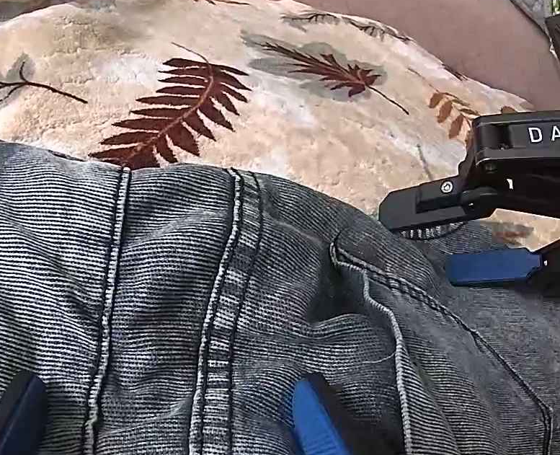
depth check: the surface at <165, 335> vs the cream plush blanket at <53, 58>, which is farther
The cream plush blanket at <53, 58>
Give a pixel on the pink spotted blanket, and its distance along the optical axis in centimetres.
No pink spotted blanket in this image
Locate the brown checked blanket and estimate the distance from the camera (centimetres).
Brown checked blanket not found
